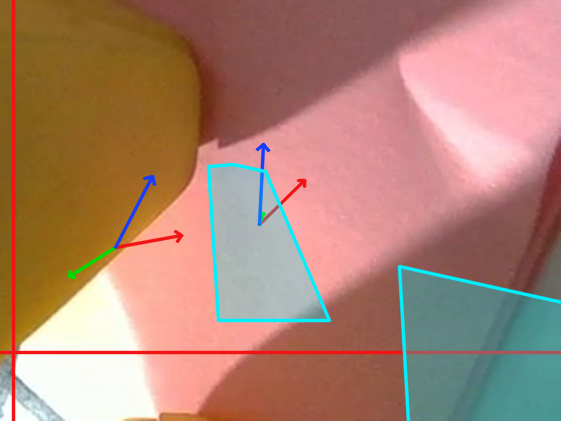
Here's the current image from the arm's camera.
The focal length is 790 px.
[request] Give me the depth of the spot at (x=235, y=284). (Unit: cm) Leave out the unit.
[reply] 8.7
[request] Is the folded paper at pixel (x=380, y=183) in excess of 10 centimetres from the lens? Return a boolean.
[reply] false
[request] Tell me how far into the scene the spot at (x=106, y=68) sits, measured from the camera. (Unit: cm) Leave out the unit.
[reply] 6.7
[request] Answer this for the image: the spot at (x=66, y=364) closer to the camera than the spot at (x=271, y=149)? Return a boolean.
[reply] false
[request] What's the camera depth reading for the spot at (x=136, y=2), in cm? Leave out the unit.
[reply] 8.6
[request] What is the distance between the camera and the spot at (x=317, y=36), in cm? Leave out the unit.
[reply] 7.7
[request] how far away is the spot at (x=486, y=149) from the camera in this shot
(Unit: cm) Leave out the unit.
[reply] 7.1
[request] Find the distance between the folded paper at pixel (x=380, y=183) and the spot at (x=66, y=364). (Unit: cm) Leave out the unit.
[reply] 5.3
